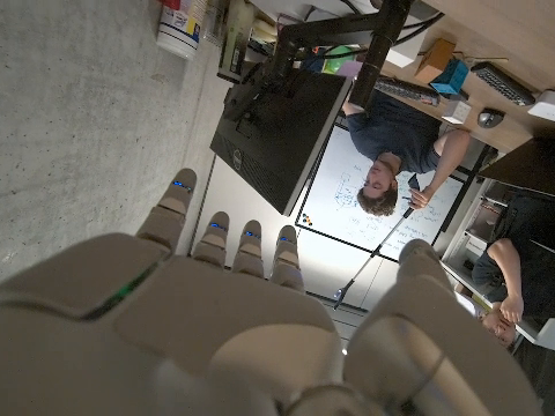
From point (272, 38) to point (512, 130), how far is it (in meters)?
0.92

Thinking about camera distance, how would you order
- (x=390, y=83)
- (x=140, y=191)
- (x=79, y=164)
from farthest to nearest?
(x=140, y=191)
(x=390, y=83)
(x=79, y=164)

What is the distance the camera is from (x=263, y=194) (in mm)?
782

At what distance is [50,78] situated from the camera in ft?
1.66

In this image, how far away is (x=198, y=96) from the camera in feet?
4.36

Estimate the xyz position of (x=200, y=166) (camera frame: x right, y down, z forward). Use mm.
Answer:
(-523, -260, 1829)

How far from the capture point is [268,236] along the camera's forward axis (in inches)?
92.66

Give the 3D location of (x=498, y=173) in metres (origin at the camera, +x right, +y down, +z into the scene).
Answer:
(0.743, -0.106, 0.800)

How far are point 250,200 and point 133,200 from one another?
4.345 ft

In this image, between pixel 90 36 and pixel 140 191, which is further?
pixel 140 191

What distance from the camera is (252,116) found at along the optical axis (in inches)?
34.63

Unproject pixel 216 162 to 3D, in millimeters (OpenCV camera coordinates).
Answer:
(-498, -351, 2205)

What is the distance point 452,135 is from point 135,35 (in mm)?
1355

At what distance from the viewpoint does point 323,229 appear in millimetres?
2060

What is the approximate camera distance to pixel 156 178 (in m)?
1.13

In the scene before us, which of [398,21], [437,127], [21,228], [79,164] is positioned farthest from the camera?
[437,127]

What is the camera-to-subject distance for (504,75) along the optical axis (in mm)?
543

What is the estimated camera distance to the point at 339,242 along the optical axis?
229.9 centimetres

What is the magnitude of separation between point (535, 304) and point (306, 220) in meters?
1.47

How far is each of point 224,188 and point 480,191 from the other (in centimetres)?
223.3

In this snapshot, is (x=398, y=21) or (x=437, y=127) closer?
(x=398, y=21)

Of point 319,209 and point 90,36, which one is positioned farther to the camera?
point 319,209

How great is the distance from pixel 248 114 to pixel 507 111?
80.3cm
